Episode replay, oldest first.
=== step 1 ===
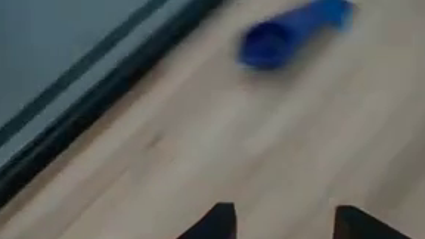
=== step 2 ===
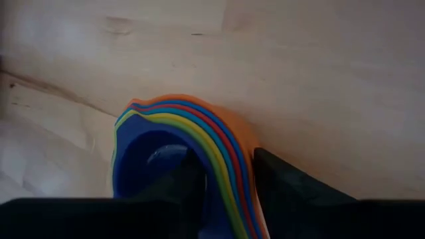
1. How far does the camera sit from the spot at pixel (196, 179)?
2.8 in
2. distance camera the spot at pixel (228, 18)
5.8 in
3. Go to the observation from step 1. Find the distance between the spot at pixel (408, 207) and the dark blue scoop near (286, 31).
7.8 in
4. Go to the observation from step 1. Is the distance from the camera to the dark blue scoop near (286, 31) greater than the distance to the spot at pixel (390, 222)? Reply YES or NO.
YES
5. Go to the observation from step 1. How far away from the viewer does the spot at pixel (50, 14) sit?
81.9 in
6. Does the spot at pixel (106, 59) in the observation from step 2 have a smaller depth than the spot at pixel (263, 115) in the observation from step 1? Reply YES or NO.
YES
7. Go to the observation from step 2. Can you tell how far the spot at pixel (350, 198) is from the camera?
2.4 in
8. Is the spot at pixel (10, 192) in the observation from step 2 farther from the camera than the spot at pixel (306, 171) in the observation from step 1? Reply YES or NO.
NO
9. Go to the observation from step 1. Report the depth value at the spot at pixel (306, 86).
17.0 in
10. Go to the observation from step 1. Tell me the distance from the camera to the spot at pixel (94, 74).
19.1 in
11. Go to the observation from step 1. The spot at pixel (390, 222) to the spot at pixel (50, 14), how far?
78.1 in
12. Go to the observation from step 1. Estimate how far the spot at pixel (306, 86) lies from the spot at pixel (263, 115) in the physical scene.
1.9 in
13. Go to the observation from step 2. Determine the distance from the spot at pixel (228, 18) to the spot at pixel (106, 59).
4.8 in
